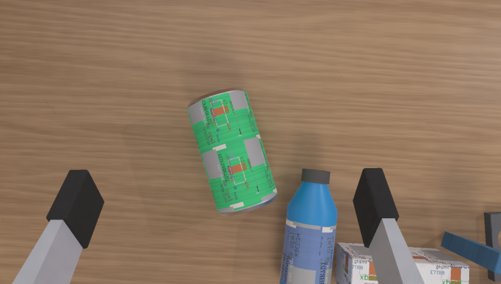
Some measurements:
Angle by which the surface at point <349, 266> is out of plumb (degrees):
1
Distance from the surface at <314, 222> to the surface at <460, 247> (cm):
16.1
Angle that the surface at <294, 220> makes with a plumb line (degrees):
39
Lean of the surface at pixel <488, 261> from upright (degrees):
0
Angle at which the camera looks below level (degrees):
88
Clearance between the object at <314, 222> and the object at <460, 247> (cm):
12.9
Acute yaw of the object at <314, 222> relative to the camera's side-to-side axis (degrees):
84
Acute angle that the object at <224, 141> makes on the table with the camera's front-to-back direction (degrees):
20
